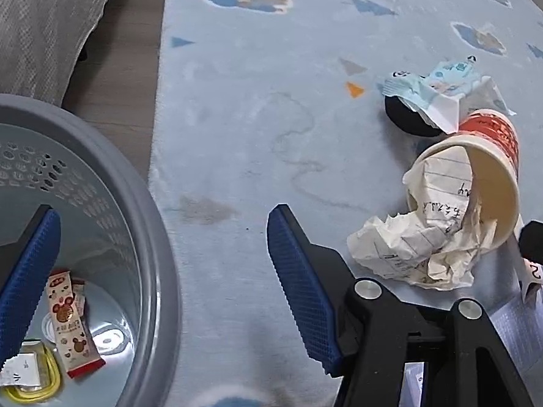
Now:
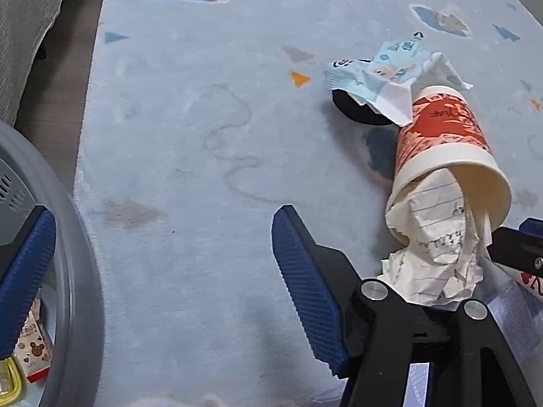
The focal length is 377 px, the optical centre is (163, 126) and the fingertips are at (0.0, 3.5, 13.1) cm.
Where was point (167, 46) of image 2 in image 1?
[232, 53]
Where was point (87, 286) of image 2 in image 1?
[166, 279]
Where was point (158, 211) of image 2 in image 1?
[232, 209]
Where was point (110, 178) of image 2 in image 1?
[186, 177]
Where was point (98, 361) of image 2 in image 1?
[175, 351]
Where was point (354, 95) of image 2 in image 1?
[409, 102]
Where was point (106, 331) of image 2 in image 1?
[183, 322]
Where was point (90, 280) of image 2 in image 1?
[168, 273]
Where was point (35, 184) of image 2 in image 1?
[117, 180]
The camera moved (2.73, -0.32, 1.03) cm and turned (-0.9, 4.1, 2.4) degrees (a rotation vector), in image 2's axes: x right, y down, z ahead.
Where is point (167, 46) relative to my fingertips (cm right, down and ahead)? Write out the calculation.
Same point in image 1: (232, 53)
Lens distortion: too large to triangulate
Depth by eye ≈ 27.6 cm
Right of the camera = (x - centre x) * depth / focal length = (167 - 163) * 27.6 / 377 = 0.3 cm
Down from the camera = (y - centre y) * depth / focal length = (46 - 126) * 27.6 / 377 = -5.9 cm
From the fingertips = (right, down, depth) - fingertips = (0.3, -5.9, 27.6) - (0.0, 3.5, 13.1) = (0.3, -9.4, 14.5) cm
Between the fingers? no
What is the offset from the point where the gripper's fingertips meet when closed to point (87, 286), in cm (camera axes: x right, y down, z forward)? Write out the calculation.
Same point in image 1: (166, 279)
Lens distortion: too large to triangulate
Depth by eye ≈ 14.9 cm
Right of the camera ≈ -3.3 cm
Down from the camera ≈ 6.9 cm
From the fingertips = (right, down, depth) - fingertips = (-3.3, 6.9, 14.9) - (0.0, 3.5, 13.1) = (-3.3, 3.4, 1.8) cm
Between the fingers? no
